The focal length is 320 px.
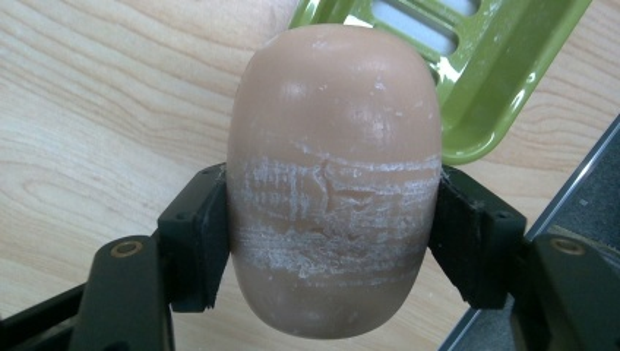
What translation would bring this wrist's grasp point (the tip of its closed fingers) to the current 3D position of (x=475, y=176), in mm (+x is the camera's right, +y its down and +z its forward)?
(80, -6, 57)

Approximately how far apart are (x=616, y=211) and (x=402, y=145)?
3.981ft

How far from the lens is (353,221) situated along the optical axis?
71 mm

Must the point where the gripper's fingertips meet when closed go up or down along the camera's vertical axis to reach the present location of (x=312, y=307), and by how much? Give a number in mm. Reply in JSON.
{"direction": "down", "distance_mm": 26}

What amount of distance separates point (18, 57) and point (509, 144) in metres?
0.238

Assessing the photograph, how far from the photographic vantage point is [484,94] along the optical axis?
0.137 m

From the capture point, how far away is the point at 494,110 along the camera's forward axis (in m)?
0.127

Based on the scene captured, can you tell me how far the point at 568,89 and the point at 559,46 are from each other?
5.6 centimetres

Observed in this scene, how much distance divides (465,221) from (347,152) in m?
0.034

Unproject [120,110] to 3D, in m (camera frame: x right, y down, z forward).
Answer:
(-0.089, -0.031, 0.150)

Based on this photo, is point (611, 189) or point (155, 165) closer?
point (155, 165)

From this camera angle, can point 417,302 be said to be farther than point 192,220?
Yes

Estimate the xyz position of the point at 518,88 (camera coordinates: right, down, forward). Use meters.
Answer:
(0.080, -0.033, 0.121)

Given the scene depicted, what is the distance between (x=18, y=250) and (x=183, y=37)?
0.145m

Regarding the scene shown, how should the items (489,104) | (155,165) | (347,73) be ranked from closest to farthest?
(347,73)
(489,104)
(155,165)

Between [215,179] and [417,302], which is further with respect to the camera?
[417,302]

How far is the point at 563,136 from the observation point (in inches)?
6.50

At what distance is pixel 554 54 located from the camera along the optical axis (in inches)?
4.61

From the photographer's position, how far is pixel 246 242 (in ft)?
0.259

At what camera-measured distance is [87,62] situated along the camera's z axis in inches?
5.61

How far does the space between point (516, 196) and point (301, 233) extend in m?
0.155

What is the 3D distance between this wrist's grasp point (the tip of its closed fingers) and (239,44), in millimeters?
83

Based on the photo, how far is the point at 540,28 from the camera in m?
0.122

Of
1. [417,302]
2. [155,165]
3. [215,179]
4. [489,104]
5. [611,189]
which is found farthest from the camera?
[611,189]

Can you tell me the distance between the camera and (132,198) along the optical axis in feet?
0.535

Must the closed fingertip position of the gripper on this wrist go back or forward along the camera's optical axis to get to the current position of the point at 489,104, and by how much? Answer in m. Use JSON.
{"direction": "forward", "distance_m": 0.019}

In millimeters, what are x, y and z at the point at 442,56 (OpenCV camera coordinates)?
(60, -54, 143)
